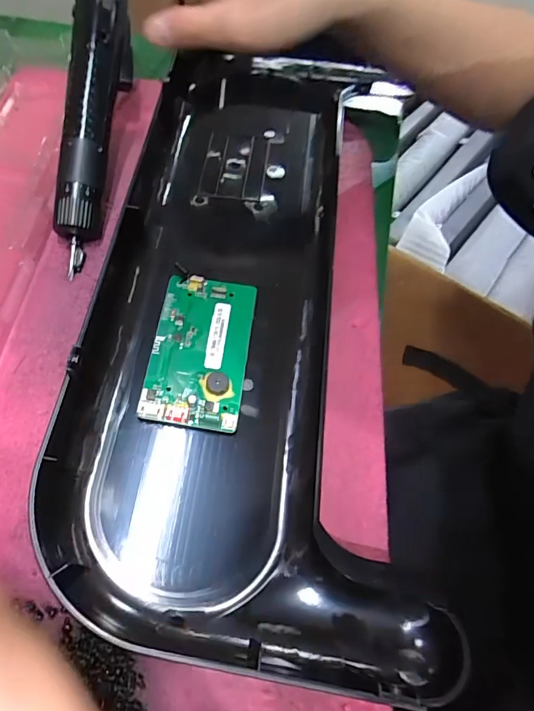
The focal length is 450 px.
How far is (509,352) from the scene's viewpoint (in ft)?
2.128

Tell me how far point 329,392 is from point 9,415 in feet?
0.654

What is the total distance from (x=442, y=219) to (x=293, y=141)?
0.476 m

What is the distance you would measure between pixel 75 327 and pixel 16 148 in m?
0.186

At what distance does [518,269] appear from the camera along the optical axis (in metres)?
0.762

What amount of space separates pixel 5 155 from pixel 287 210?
10.11 inches

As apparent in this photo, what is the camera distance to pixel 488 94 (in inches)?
15.11

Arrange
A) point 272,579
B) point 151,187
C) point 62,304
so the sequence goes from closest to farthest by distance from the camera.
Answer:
point 272,579 < point 62,304 < point 151,187

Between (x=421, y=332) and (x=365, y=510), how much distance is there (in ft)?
1.506

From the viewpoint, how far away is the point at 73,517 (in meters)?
0.225

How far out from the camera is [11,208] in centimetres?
32.9

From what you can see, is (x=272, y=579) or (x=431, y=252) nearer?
(x=272, y=579)

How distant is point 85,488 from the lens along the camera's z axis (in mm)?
235

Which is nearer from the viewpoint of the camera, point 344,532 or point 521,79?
point 344,532

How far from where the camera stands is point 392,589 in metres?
0.222

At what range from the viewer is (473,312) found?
2.202 ft

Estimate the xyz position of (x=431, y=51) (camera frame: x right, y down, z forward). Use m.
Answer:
(0.105, -0.202, 0.341)

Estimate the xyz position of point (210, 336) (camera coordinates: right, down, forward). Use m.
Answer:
(-0.040, -0.011, 0.291)

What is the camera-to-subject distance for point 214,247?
46.4cm

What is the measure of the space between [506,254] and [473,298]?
0.147 m

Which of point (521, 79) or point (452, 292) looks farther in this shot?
point (452, 292)

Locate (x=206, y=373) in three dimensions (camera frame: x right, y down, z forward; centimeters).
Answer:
(-4.0, 1.2, 27.6)

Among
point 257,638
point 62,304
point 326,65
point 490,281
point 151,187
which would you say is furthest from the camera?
point 490,281
